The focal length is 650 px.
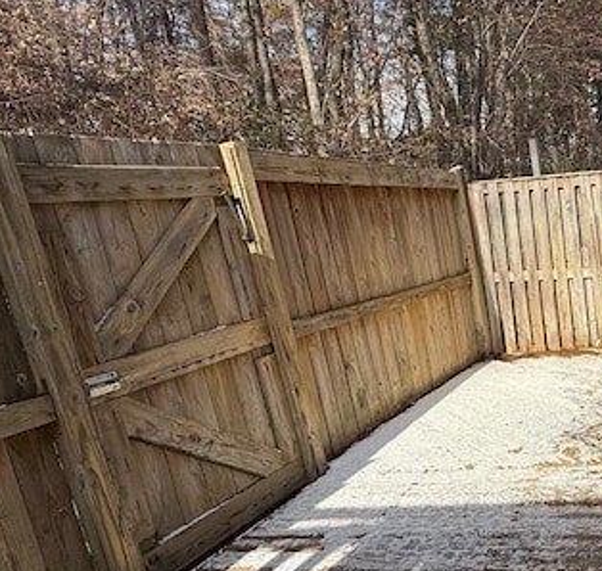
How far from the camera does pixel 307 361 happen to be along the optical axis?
12.8ft

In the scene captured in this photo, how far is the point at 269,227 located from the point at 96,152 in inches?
42.8

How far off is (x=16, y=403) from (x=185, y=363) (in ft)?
2.55

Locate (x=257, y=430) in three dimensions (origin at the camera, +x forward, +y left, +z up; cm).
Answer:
(343, 20, -76)

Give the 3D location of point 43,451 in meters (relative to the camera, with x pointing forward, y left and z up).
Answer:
(2.52, 0.90, -0.60)

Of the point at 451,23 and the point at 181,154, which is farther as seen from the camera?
the point at 451,23

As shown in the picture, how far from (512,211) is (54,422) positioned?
191 inches

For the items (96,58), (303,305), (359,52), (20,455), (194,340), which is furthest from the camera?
(359,52)

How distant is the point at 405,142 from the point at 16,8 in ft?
14.1

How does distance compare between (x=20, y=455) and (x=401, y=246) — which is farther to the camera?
(x=401, y=246)

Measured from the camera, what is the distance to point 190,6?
9.51 m

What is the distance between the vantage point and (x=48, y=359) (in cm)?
252

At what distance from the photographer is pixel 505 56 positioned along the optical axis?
864 cm

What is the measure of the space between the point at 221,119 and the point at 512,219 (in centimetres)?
331

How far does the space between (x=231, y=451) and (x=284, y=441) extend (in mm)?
434

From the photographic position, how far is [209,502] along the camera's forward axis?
3096 millimetres

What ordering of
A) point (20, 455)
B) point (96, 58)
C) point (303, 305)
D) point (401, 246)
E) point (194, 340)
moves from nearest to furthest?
point (20, 455) < point (194, 340) < point (303, 305) < point (401, 246) < point (96, 58)

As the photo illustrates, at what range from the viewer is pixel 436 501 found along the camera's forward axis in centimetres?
309

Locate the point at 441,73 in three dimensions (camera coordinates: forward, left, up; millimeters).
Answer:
(8508, -1915, 2824)

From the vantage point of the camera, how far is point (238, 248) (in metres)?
3.54

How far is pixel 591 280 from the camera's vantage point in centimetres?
593

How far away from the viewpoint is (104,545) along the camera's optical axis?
2591 millimetres

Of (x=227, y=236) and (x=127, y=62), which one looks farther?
(x=127, y=62)
